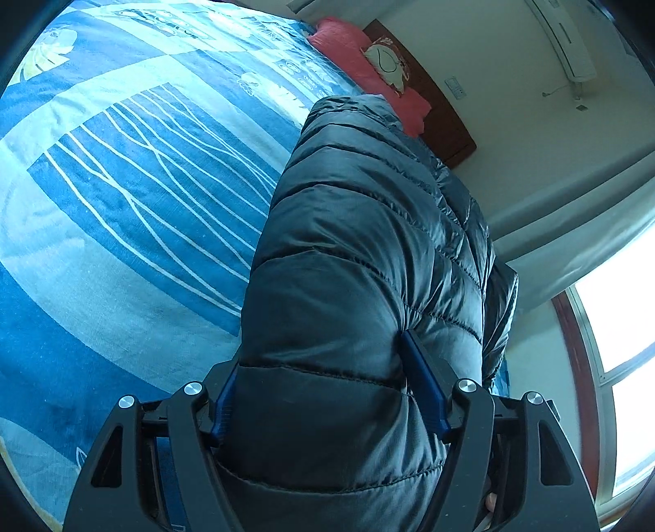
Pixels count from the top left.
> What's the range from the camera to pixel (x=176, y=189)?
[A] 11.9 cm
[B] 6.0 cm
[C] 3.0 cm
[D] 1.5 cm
A
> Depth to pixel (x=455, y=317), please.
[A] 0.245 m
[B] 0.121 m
B
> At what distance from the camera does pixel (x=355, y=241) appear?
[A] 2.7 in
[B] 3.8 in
B
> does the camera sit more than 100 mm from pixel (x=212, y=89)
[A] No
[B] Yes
B
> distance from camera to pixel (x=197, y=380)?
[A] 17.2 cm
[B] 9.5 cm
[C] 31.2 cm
B
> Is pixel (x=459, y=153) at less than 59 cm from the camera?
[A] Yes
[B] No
B
